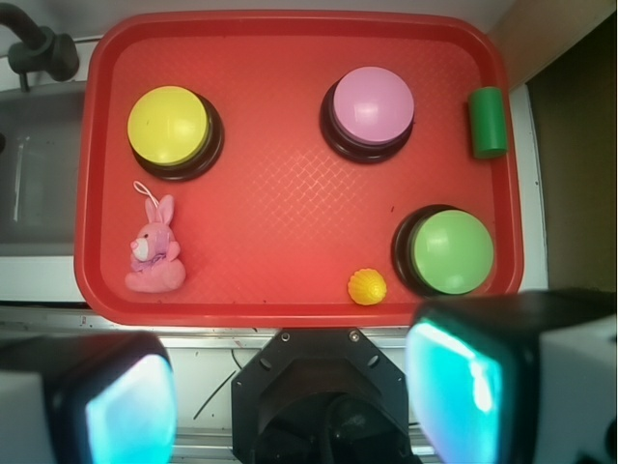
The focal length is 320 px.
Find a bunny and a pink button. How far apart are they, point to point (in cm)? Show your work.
Bunny: pixel (157, 268), depth ≈ 26.8 cm
Pink button: pixel (372, 101), depth ≈ 27.6 cm
Offset in the image plane ≈ 23.5 cm
Depth offset = 27.6 - 26.8 = 0.8 cm
Straight-line distance = sqrt(offset in the image plane^2 + depth offset^2) = sqrt(23.5^2 + 0.8^2) = 23.5 cm
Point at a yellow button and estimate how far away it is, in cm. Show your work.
Pixel: (168, 120)
Edge pixels: (127, 126), (208, 126)
Size in the image = 208 - 127 = 81 px
Physical size ≈ 7.0 cm
Distance from the camera = focal length * physical size / size in the image = 320 * 7.0 / 81 = 27.7 cm
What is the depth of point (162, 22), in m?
0.308
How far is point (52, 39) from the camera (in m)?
0.285
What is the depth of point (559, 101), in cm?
29.6
